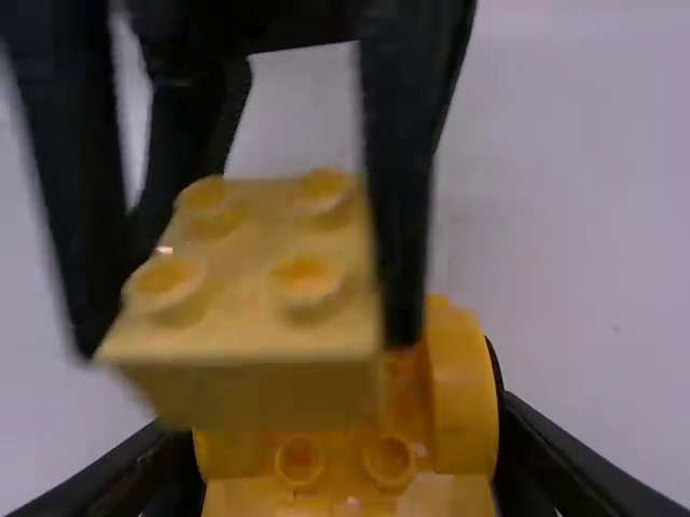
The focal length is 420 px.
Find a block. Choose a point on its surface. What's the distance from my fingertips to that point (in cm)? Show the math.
Where the fingertips would meet: pixel (349, 418), depth ≈ 9.5 cm
Block: pixel (248, 325), depth ≈ 4.9 cm
Forward = object depth − fingertip depth = 4.9 − 9.5 = -4.6 cm
Right of the fingertips ≈ -1.2 cm
Down from the fingertips ≈ -2.8 cm
Distance = √(forward² + right² + down²) = √((-4.6)² + (-1.2)² + (-2.8)²) = 5.5 cm
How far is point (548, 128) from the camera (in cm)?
18.4
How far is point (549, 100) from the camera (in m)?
0.200
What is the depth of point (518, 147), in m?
0.176
